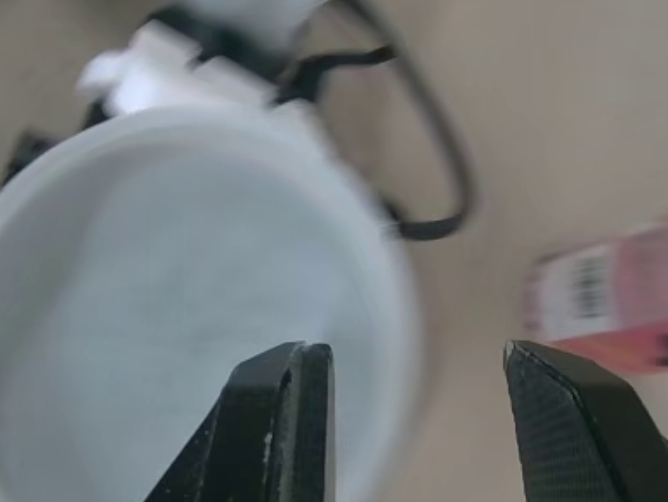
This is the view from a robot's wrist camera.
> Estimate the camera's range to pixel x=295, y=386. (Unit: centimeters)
approx. 8.0 centimeters
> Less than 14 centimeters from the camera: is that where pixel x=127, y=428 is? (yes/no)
yes
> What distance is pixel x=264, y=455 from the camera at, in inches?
approx. 2.6 inches
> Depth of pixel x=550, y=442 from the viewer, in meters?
approx. 0.081 meters
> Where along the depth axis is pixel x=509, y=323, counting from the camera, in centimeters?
approx. 30.6 centimeters
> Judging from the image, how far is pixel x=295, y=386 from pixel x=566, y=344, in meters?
approx. 0.238 meters
